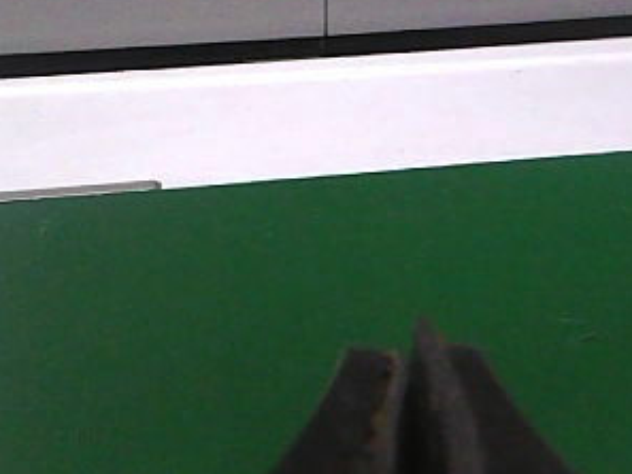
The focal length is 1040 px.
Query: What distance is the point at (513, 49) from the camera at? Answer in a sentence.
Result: In this image, the depth of the point at (513, 49) is roughly 0.576 metres.
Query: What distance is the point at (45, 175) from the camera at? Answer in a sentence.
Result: In this image, the depth of the point at (45, 175) is roughly 0.508 metres.
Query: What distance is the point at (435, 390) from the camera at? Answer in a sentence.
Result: In this image, the depth of the point at (435, 390) is roughly 0.108 metres.
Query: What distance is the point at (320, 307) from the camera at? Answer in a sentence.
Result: In this image, the depth of the point at (320, 307) is roughly 0.359 metres.
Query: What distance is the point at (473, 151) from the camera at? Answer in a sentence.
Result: In this image, the depth of the point at (473, 151) is roughly 0.516 metres.
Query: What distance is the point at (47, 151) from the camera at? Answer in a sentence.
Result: In this image, the depth of the point at (47, 151) is roughly 0.520 metres.
